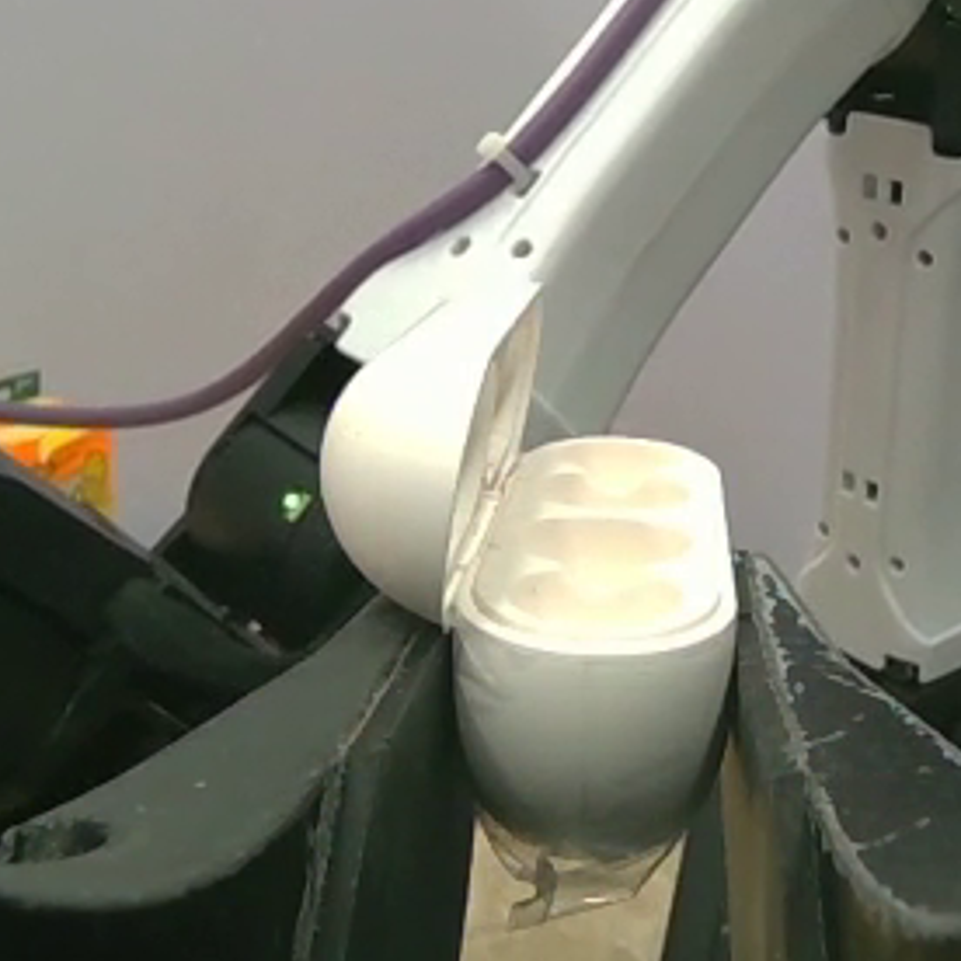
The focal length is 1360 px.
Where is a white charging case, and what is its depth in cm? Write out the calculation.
Location: (572, 562)
Edges: (427, 318), (691, 809)
Span in the image = √((691 - 427)² + (809 - 318)²) = 557 px
Real span ≈ 5.2 cm
Distance from the camera = focal length · real span / span in the image = 1360 · 5.2 / 557 = 12.7 cm
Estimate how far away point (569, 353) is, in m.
0.33
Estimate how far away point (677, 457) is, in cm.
14.0
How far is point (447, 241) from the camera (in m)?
0.33
